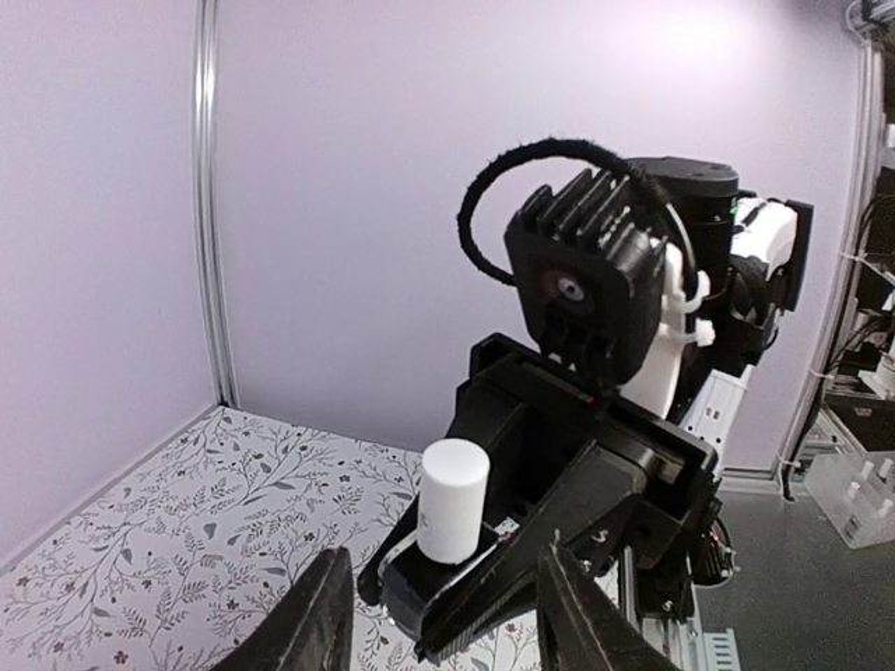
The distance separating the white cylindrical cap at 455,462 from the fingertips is 2.5cm.
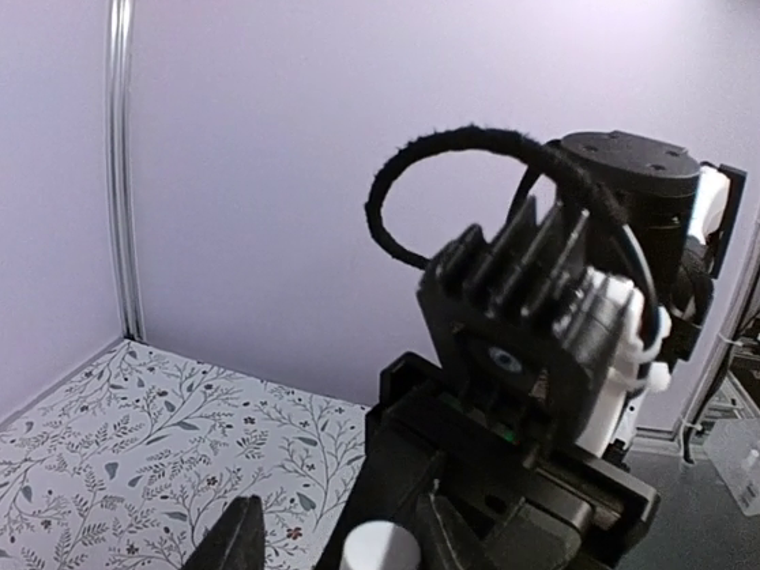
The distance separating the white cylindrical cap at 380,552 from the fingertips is 1.5cm.
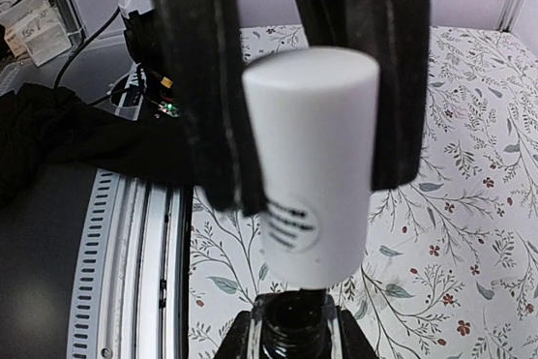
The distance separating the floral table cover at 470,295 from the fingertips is 29.5cm.
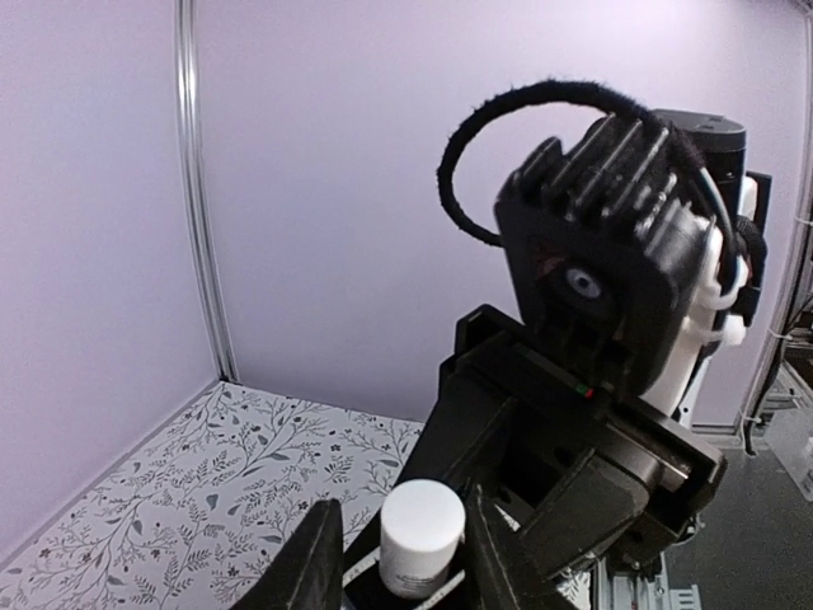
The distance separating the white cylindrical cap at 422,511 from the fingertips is 2.5cm.
